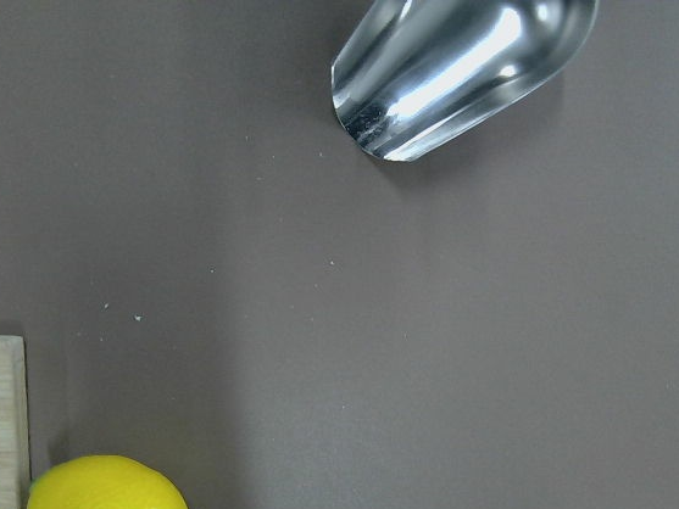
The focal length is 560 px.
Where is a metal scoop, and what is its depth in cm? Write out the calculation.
Pixel: (426, 67)
Endpoints: (332, 80), (546, 80)
Span in the image = 546 - 332 = 214 px
Physical span ≈ 11.6 cm
Distance = focal length × physical span / span in the image = 560 × 11.6 / 214 = 30.4 cm
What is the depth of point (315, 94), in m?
0.329
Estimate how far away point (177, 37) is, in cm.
32.5
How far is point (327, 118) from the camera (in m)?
0.331
